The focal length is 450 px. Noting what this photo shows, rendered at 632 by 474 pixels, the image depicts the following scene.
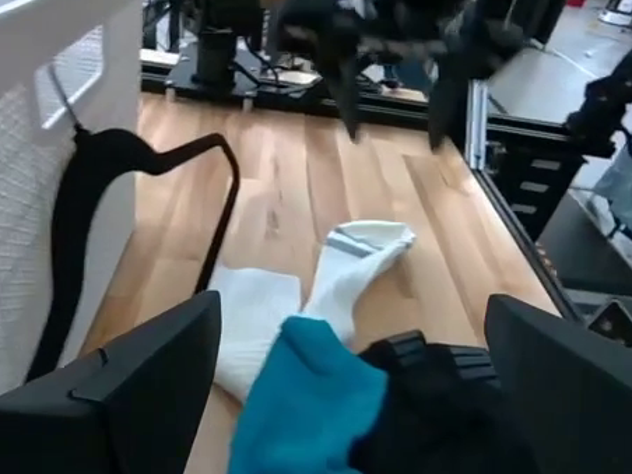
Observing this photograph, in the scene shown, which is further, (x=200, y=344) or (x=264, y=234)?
(x=264, y=234)

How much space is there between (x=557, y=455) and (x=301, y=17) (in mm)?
308

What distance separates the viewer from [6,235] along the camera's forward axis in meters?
0.169

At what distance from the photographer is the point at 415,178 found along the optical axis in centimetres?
58.1

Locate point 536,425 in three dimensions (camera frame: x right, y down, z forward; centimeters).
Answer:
(4.2, 3.6, 8.6)

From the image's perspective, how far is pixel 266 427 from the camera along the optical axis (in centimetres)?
24.5

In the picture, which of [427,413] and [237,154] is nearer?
[427,413]

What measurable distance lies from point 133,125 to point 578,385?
1.055ft

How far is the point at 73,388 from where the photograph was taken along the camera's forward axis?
63mm

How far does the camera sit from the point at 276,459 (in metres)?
0.232

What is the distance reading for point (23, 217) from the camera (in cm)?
17.9

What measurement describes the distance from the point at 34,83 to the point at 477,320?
354 mm

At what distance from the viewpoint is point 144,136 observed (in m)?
0.550

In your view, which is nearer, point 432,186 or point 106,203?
point 106,203

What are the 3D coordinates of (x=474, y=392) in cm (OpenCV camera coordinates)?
(10.0, 9.8, 28.3)

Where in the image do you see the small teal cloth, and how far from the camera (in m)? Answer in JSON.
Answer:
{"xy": [304, 406], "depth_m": 0.262}

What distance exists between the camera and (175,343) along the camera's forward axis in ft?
0.260

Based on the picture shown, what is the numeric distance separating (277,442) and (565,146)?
0.662 m
